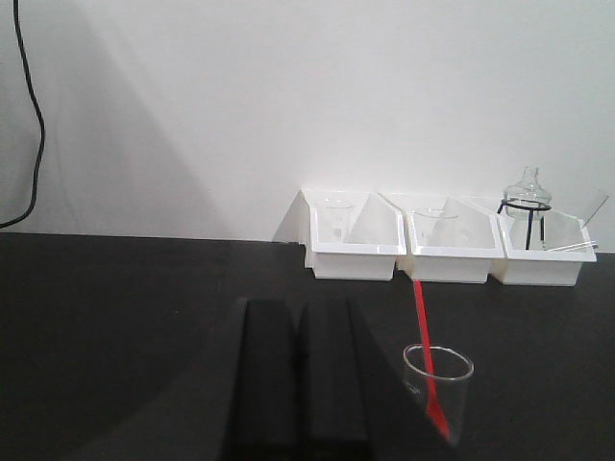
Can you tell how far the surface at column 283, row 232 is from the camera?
96.4 cm, roughly.
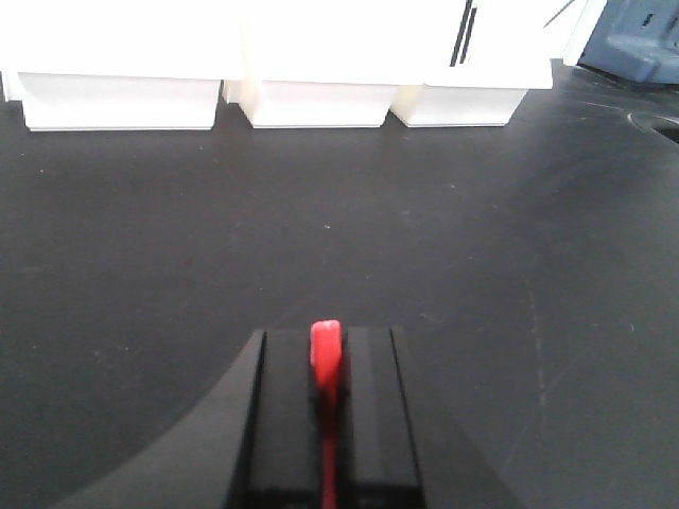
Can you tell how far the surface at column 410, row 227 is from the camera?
37.7 cm, roughly.
